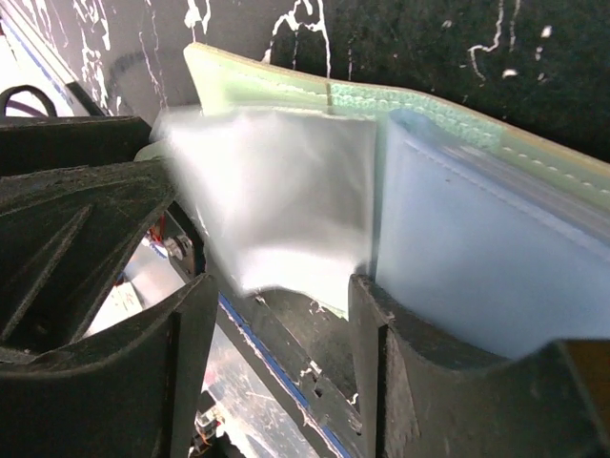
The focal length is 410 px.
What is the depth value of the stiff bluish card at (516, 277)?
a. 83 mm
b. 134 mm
a.
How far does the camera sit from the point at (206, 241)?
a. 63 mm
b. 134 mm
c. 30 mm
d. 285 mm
d.
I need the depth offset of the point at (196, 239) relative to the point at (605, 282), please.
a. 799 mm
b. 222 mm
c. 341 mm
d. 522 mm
b.
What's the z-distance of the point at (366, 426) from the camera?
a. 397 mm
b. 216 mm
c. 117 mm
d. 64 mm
c.
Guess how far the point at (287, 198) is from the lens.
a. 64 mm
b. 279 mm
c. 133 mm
c.
